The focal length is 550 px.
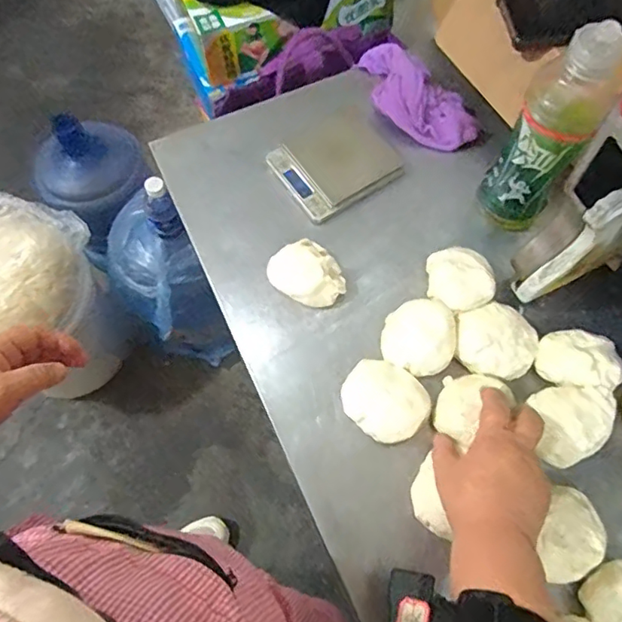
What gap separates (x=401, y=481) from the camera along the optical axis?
1.666 feet

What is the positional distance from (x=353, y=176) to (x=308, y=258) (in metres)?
0.125

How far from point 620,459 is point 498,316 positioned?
0.565ft

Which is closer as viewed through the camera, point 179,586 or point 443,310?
point 179,586

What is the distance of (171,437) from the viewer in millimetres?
1294

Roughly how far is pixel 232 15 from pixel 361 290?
58.7 cm

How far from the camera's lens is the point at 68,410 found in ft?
4.354

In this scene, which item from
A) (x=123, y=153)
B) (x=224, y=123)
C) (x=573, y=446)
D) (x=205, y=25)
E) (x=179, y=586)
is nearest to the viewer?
(x=179, y=586)

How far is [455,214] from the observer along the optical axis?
0.611 meters

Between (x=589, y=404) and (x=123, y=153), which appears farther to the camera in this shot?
(x=123, y=153)

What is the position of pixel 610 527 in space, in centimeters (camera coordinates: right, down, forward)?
(26.6, 19.2, 49.0)

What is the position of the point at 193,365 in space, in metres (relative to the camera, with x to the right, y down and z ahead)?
(-0.278, 0.130, 1.313)

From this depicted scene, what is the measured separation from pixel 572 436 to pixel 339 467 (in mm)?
209

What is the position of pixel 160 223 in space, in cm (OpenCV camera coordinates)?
(-27.7, -16.1, 101.4)

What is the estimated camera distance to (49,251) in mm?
997

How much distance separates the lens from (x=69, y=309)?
41.52 inches

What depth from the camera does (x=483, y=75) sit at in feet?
2.046

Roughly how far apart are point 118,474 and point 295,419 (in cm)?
90.8

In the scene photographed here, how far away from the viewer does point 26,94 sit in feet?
5.667

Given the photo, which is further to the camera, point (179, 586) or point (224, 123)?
point (224, 123)

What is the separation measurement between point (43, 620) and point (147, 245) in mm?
918

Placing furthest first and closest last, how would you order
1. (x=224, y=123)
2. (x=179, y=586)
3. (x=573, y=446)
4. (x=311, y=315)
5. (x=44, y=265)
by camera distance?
(x=44, y=265)
(x=224, y=123)
(x=311, y=315)
(x=573, y=446)
(x=179, y=586)

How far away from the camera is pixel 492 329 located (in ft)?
1.736
